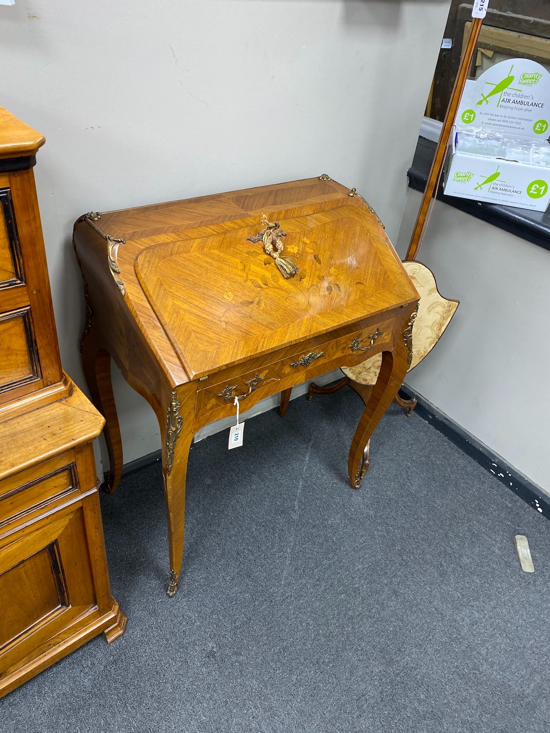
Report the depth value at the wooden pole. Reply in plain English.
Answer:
I'd estimate 2.33 m.
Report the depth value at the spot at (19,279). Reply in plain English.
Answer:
I'd estimate 1.50 m.
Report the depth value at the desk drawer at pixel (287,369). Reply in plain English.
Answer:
I'd estimate 1.95 m.
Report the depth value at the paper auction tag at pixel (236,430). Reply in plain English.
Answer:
I'd estimate 1.94 m.
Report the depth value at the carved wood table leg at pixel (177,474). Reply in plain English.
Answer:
I'd estimate 1.86 m.
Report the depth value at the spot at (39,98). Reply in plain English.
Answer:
I'd estimate 1.74 m.
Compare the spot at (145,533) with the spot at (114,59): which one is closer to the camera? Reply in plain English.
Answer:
The spot at (114,59) sits closer.
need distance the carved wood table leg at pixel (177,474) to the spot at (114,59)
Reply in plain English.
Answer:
1.01 m or so.
